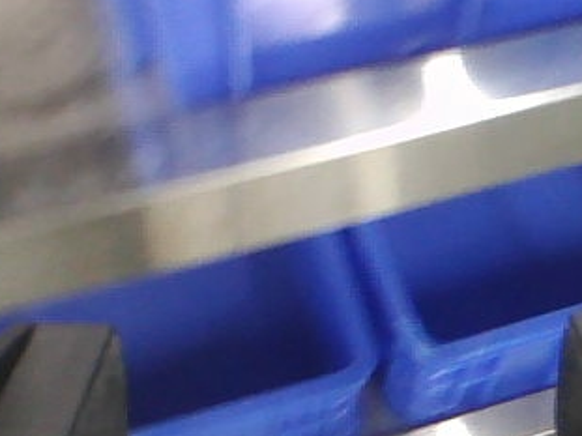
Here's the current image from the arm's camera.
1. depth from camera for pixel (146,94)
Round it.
around 39 centimetres
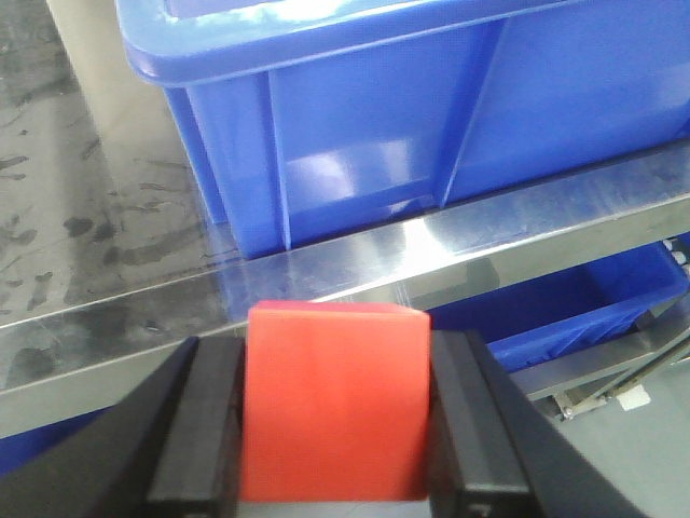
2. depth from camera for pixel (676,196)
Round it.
around 33 centimetres
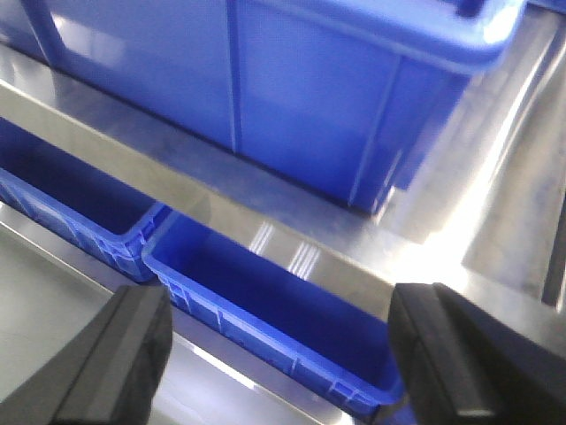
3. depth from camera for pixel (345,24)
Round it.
around 22 centimetres
